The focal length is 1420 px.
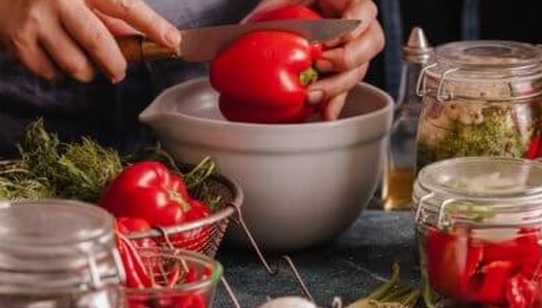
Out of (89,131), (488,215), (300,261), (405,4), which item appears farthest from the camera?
(405,4)

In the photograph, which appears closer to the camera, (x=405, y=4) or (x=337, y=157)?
(x=337, y=157)

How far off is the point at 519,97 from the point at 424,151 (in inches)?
4.7

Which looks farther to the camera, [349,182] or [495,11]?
[495,11]

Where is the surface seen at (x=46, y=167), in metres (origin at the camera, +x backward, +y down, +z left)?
(-1.52, 0.01, 0.24)

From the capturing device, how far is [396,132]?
1.81 m

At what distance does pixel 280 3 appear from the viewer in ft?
5.62

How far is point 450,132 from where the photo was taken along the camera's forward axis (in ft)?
4.90

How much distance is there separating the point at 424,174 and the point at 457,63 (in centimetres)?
17

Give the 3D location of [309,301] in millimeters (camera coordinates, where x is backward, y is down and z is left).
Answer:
(-1251, 130, -34)

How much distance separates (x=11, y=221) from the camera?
1118 millimetres

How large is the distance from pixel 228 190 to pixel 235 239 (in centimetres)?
9

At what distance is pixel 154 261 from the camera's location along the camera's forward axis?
1278 millimetres

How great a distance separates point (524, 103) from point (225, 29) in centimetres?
34

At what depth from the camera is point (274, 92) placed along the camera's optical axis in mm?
1556

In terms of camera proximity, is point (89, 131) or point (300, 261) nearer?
point (300, 261)

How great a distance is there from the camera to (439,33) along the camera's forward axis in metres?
2.96

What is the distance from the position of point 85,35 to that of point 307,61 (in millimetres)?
248

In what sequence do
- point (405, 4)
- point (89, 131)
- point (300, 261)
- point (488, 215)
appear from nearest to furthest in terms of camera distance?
point (488, 215)
point (300, 261)
point (89, 131)
point (405, 4)

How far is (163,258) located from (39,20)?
415mm

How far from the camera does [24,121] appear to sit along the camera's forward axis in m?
1.91

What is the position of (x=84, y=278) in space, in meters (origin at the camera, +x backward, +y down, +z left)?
(-1.09, 0.10, 0.14)

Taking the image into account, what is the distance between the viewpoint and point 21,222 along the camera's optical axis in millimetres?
1115
